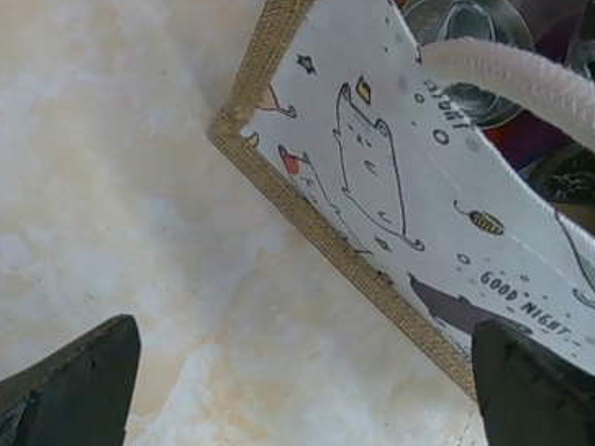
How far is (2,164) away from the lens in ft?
0.924

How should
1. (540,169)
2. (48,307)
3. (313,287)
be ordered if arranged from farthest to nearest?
(313,287), (48,307), (540,169)

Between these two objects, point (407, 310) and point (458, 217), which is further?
point (407, 310)

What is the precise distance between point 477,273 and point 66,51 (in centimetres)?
21.2

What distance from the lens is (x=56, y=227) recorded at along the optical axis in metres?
0.282

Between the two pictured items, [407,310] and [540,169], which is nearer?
[540,169]

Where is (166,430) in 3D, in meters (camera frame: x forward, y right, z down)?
(0.277, -0.058, 0.091)

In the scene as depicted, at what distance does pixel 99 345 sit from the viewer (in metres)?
0.124

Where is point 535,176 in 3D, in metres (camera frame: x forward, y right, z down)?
(0.234, 0.087, -0.017)

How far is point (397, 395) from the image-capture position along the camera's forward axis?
1.008 feet

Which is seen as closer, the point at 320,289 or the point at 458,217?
the point at 458,217

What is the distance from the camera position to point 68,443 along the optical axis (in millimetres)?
105

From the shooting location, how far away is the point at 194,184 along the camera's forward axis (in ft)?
0.990

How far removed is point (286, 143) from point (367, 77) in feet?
0.263

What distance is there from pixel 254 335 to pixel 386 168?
0.401 ft

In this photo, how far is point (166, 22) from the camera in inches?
12.36

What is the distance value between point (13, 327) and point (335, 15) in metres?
0.188

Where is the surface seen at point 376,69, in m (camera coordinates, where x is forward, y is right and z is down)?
(0.182, 0.022, -0.043)

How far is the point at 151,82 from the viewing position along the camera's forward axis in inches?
12.05

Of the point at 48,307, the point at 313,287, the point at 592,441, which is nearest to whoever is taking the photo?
the point at 592,441

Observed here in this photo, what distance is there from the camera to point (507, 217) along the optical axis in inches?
6.94

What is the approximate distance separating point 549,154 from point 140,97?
7.23 inches

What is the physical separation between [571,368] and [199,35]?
10.10 inches
